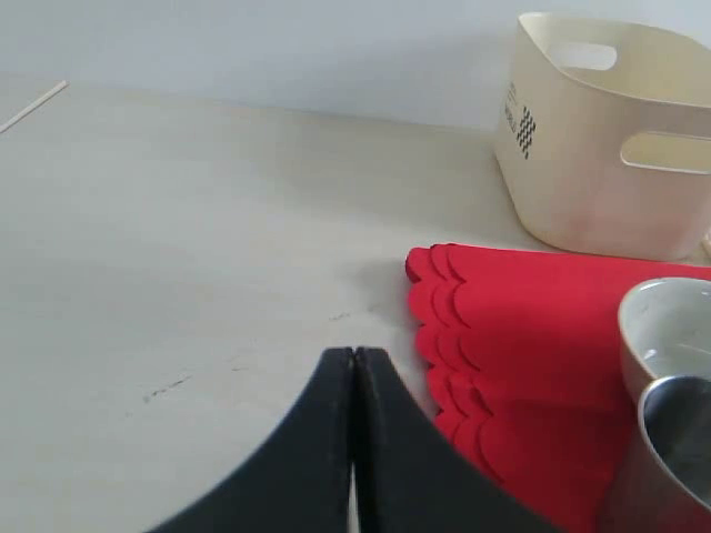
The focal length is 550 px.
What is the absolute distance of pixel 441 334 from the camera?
36.8 cm

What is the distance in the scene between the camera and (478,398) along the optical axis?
1.060 ft

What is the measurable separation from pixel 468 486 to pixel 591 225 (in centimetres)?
42.2

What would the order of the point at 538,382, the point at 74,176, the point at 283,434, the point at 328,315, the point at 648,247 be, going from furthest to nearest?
1. the point at 74,176
2. the point at 648,247
3. the point at 328,315
4. the point at 538,382
5. the point at 283,434

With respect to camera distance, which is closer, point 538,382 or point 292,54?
point 538,382

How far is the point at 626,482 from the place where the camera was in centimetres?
23.5

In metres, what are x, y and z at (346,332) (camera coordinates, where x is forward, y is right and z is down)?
(0.370, -0.005, 0.061)

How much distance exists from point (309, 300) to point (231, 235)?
99mm

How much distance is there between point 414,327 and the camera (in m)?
0.381

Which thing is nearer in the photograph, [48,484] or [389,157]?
[48,484]

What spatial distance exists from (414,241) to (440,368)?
0.481ft

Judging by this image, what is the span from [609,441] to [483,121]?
1.424ft

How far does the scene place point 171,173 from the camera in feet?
1.699

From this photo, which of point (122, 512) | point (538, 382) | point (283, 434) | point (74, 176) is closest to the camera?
point (283, 434)

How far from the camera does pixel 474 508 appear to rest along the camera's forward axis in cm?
6.3

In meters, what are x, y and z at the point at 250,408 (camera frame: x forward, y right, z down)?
(0.314, -0.059, 0.095)

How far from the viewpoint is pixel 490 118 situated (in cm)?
65.8

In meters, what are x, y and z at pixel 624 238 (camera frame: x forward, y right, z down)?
(0.453, 0.223, -0.003)

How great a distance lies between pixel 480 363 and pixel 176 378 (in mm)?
188

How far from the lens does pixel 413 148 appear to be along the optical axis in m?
0.612

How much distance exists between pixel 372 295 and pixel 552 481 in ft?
0.553

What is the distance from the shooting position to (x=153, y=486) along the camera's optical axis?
273 millimetres
